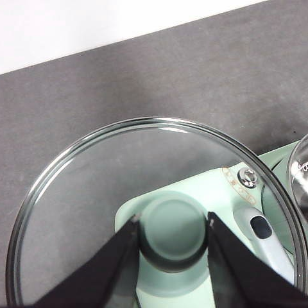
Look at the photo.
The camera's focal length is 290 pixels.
Input: Not the pixel distance, the real one: how far is point (189, 131) from point (250, 95) (mm)?
Output: 359
Input: In the actual world, point (193, 37) is how far from point (154, 284) (mm)?
Output: 522
Input: What is the distance between the camera and point (250, 95) (mm)?
Output: 505
Input: distance point (145, 213) and point (198, 254)
Use mm.
Output: 26
